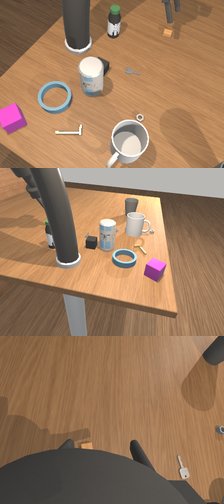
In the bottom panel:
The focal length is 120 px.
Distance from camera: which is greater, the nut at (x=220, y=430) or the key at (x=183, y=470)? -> nut
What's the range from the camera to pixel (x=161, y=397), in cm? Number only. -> 30.3
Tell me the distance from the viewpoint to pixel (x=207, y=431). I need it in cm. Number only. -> 29.8
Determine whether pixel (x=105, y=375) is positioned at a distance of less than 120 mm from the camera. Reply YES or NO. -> NO
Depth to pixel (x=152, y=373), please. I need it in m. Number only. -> 0.321
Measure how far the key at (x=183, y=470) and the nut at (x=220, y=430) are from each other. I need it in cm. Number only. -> 15.3
